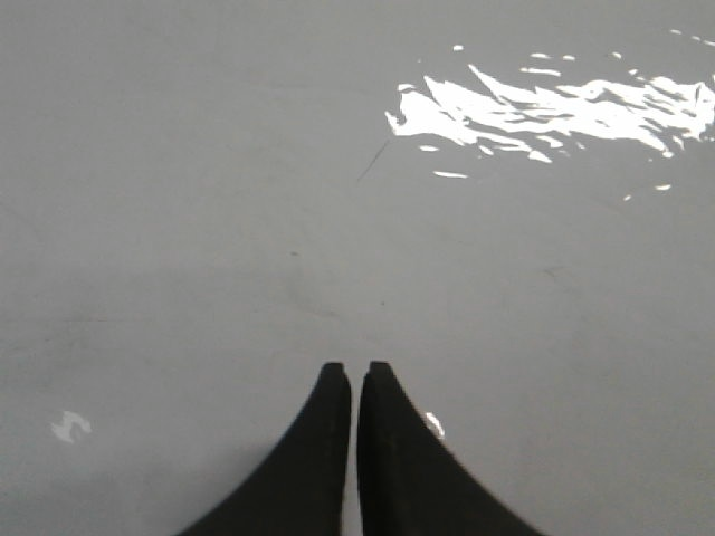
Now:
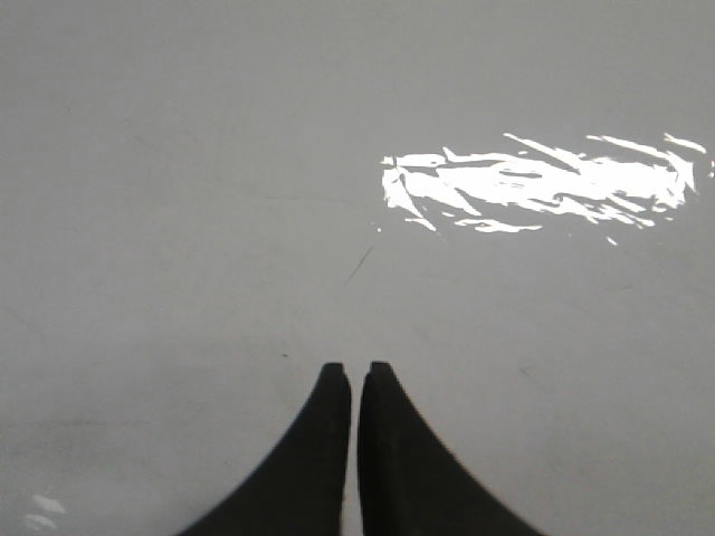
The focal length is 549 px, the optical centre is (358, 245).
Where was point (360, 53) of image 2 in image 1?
out of view
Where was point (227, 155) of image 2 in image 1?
[230, 41]
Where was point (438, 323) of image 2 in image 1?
[456, 223]
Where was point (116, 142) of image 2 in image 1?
[109, 24]
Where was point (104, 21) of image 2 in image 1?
out of view
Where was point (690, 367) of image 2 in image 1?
out of view
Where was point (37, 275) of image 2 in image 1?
[30, 166]
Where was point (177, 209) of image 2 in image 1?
[176, 99]
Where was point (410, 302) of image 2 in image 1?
[427, 201]
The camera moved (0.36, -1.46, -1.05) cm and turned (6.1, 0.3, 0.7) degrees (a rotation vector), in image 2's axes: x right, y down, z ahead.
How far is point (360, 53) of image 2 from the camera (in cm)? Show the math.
In image 1: out of view, so can't triangulate
Estimated depth: about 21.4 cm
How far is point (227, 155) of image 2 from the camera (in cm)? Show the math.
In image 1: (230, 41)
Lens distortion: small
Without the rotation = (230, 41) rotated by (-6.1, -0.3, -0.7) degrees = (229, 107)
Shift in y = 107 - 155 = -48 px
Pixels from centre = 107 - 245 = -138 px
Depth = (focal length * move down - pixels from centre * move ahead) / shift = (549 * (-1.46) - (-138) * (-1.05)) / (-48) = (-801.54 - 144.9) / (-48) = -946.44 / (-48) = 19.7 cm
